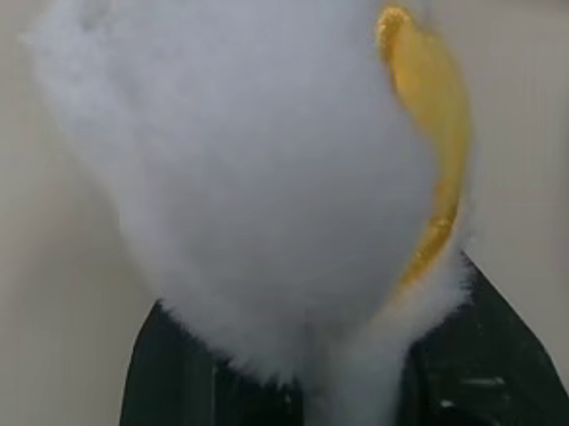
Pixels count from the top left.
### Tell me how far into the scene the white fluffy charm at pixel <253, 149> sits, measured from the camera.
0.061 m.

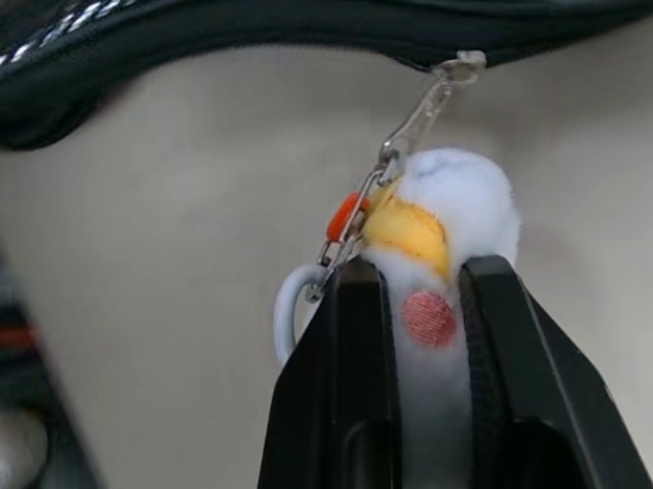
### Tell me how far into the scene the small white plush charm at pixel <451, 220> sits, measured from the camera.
0.087 m.

